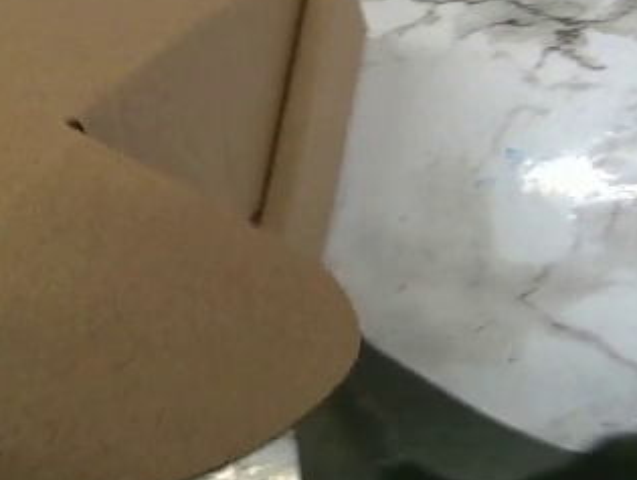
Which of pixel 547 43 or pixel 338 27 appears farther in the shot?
pixel 547 43

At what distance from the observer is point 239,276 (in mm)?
89

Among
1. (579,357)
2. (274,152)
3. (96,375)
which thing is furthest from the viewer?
(579,357)

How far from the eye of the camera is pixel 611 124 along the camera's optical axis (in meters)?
0.203

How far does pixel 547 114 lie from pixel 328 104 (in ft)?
0.196

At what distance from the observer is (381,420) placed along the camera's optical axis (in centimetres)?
8.6

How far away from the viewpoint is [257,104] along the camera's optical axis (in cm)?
15.4

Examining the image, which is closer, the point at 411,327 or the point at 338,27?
the point at 338,27

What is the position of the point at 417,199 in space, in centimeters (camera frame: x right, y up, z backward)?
(2.5, 1.1, -21.0)

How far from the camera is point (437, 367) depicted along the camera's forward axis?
0.679 ft

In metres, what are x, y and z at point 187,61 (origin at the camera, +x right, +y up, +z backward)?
(-0.021, 0.029, -0.126)

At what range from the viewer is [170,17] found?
13.0 centimetres

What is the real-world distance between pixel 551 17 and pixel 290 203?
9.0 cm

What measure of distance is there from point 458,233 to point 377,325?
3.1 cm

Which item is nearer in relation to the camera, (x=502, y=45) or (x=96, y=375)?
(x=96, y=375)

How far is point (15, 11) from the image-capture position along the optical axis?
127mm

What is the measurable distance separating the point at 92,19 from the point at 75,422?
0.078 meters

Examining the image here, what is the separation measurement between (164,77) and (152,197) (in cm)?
3.3

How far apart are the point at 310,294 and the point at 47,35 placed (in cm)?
6.4

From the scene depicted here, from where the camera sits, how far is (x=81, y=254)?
0.281 feet

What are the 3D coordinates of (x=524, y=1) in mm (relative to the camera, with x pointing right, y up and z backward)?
(52, 61, -208)

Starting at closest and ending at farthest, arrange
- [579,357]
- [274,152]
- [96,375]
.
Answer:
[96,375], [274,152], [579,357]

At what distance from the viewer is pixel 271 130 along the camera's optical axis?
0.533ft
